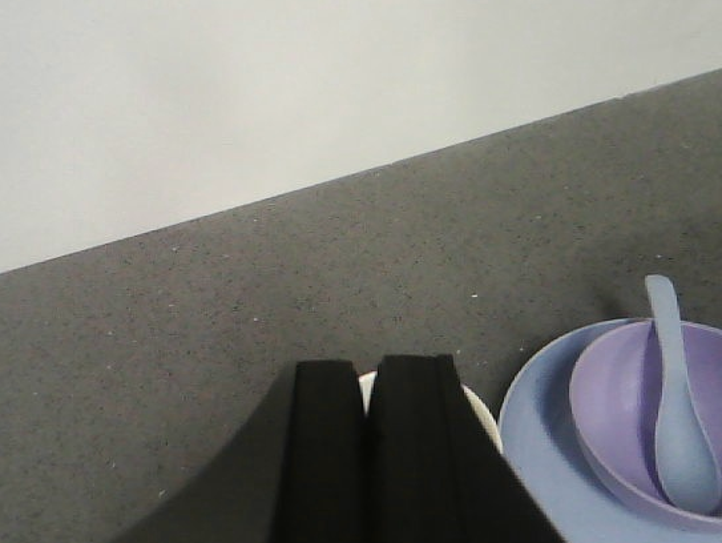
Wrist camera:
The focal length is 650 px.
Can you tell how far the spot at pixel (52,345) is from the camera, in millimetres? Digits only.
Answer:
553
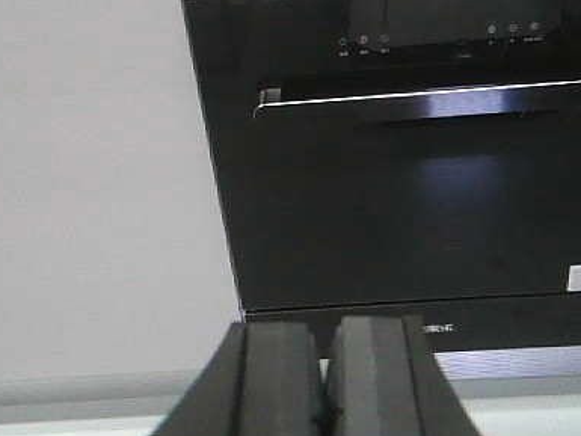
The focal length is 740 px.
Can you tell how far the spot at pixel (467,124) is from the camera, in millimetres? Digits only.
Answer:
932
